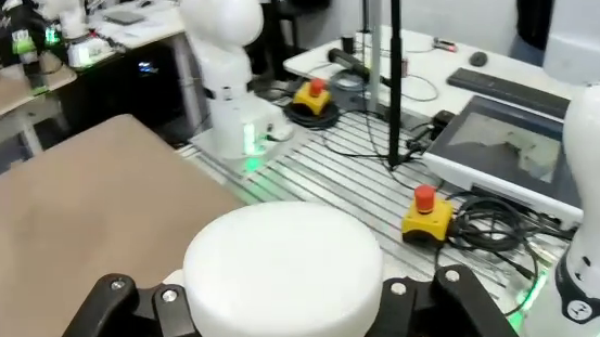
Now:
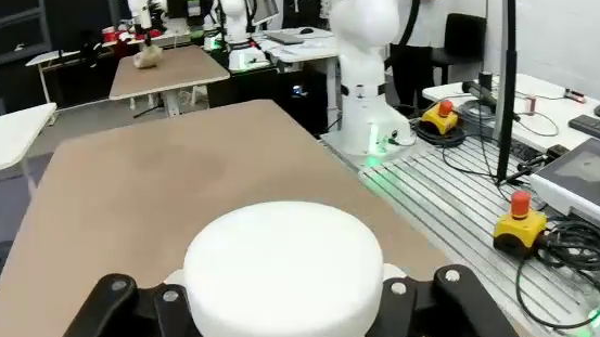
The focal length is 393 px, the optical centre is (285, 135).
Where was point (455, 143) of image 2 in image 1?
[332, 122]
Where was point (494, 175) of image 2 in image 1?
[382, 154]
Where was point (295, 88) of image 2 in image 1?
[144, 65]
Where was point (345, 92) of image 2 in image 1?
[211, 96]
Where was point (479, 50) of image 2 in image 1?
out of view
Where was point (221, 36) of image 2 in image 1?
[59, 28]
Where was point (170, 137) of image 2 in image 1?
[34, 192]
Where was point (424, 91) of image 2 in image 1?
[285, 63]
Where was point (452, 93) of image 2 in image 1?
[317, 63]
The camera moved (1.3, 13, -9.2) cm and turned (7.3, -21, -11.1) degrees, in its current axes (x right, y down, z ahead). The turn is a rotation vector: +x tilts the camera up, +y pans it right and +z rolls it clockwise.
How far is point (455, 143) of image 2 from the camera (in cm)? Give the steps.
Same point in image 1: (332, 122)
Lens distortion: too large to triangulate
Depth ≈ 101.8 cm
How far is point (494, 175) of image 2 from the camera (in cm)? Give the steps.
Same point in image 1: (382, 154)
Lens distortion: too large to triangulate
Depth ≈ 83.8 cm
